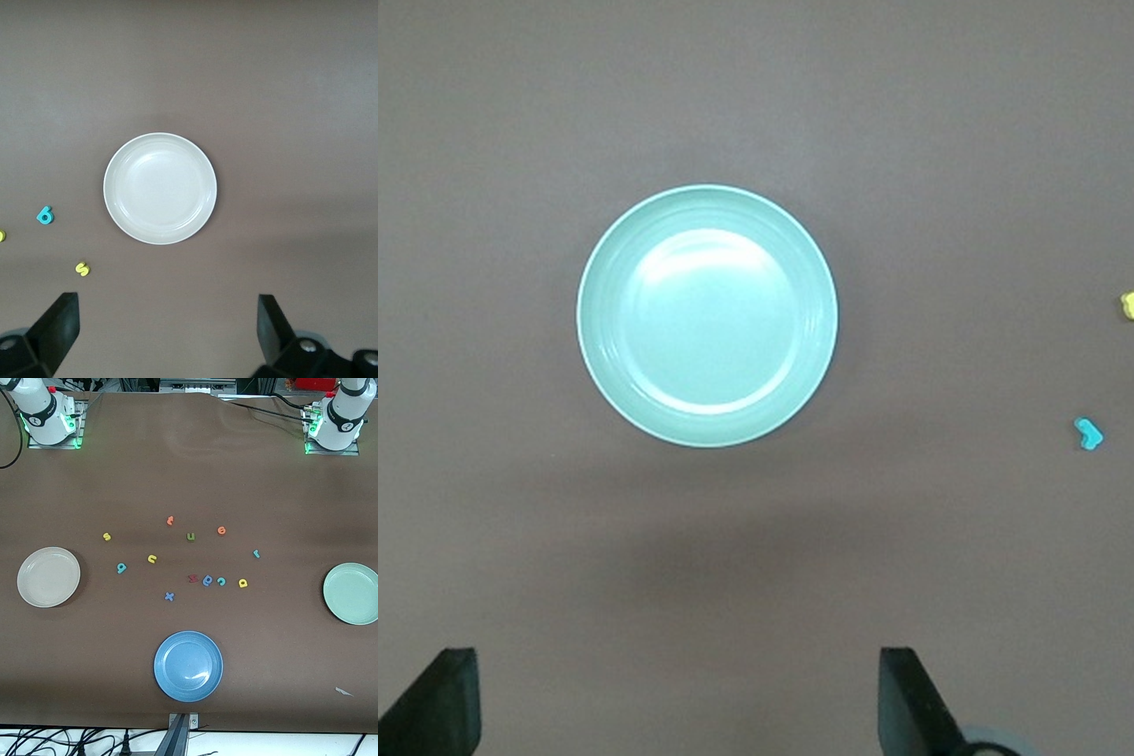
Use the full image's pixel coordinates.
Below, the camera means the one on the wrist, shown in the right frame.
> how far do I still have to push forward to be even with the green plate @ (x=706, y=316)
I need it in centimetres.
Approximately 37.9 centimetres
